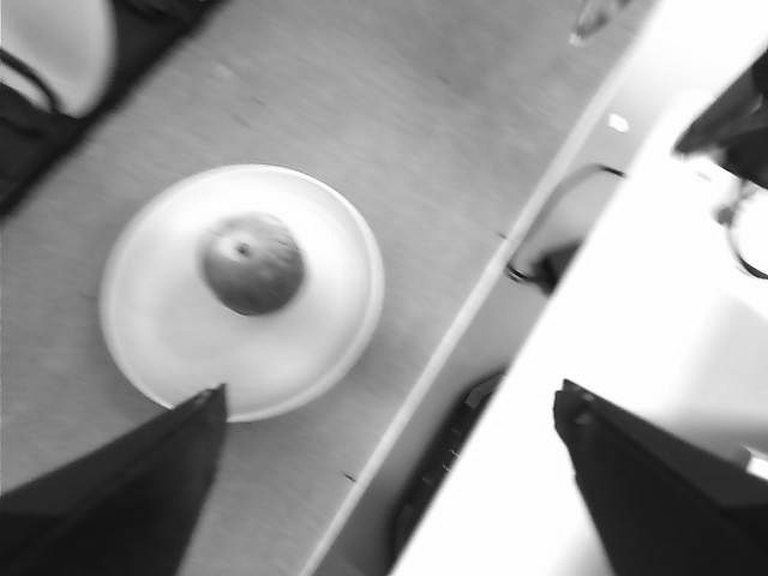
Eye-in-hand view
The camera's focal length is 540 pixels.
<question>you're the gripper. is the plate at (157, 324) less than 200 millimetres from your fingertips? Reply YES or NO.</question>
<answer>NO</answer>
